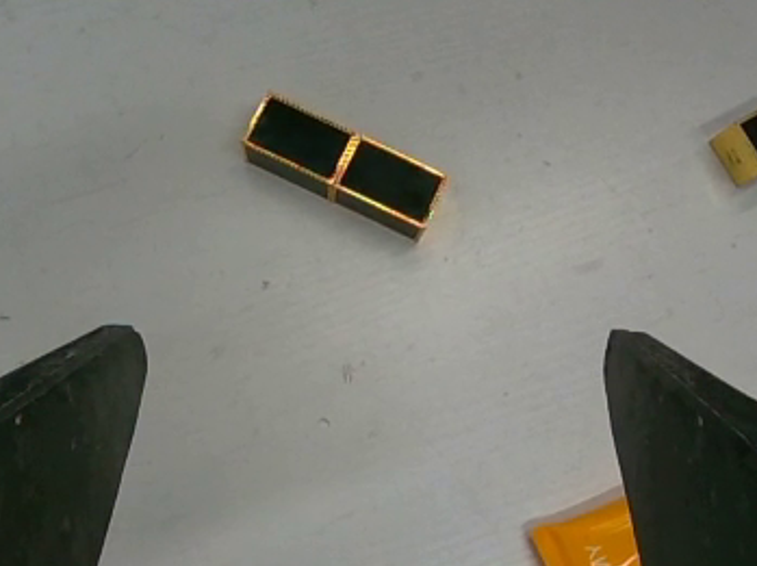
The lateral offset of the orange tube from the gripper fingertips is 2.8 inches right.
Measured from the camera, the orange tube is 11.8 inches away.
